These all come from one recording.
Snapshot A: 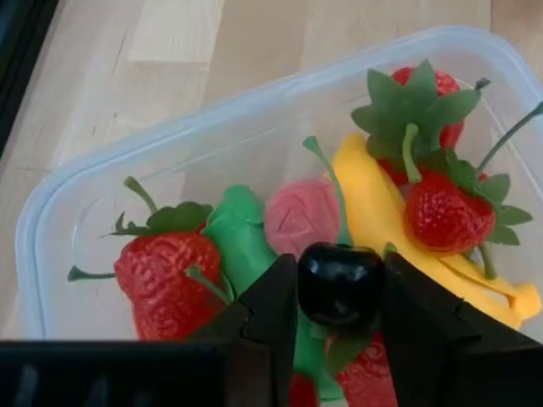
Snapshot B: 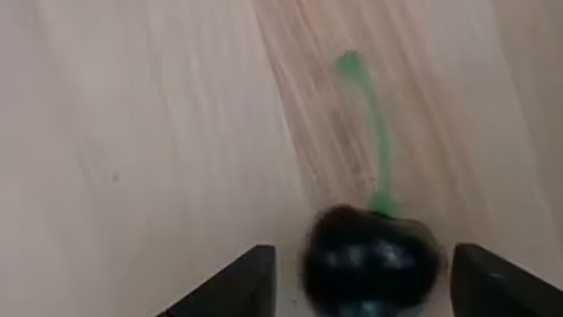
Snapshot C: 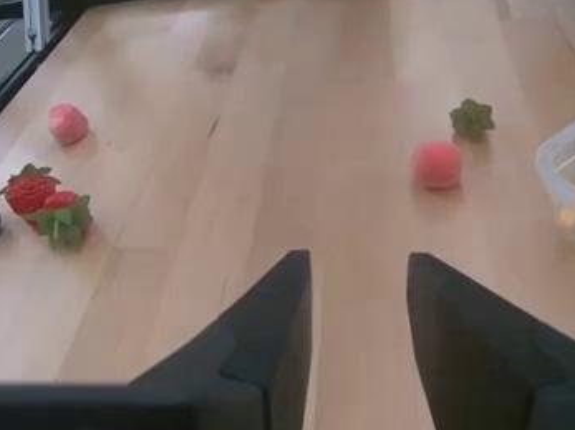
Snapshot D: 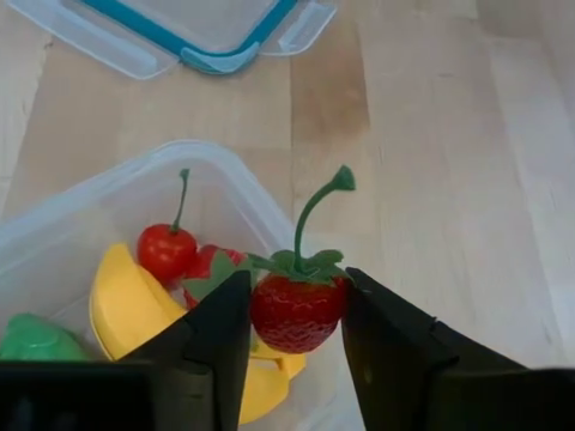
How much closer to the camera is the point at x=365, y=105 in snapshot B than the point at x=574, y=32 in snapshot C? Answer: 31.2 cm.
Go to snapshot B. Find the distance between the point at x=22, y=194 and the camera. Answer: 12.6 cm.
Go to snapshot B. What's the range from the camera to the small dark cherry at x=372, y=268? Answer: 9.9 cm.
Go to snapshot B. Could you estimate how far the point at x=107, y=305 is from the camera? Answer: 12.3 cm.
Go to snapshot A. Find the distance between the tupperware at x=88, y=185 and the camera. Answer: 18.5 cm.
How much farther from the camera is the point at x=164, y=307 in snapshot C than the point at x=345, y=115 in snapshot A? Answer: 14.0 cm.
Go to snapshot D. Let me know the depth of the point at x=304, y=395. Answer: 17.2 cm.
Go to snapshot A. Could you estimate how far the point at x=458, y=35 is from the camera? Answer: 17.3 cm.
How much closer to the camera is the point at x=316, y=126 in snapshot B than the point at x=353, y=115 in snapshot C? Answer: 29.1 cm.
